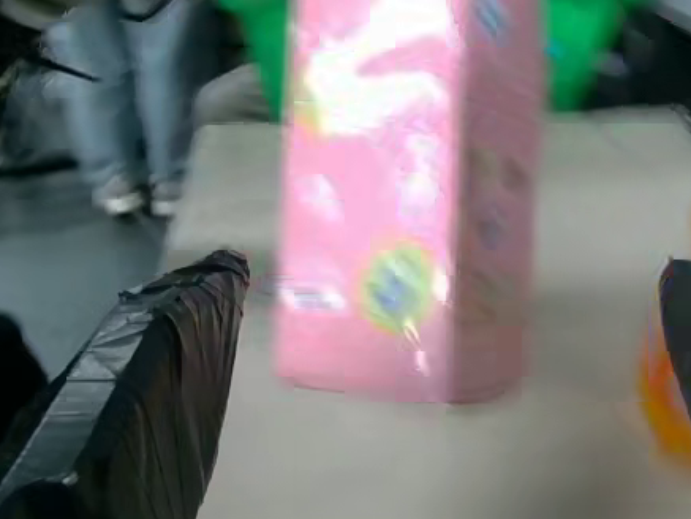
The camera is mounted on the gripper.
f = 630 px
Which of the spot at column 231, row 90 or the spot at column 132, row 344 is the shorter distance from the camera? The spot at column 132, row 344
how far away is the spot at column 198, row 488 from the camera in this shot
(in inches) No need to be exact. 3 inches
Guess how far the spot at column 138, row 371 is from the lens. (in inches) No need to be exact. 3 inches
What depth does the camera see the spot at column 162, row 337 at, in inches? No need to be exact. 3 inches
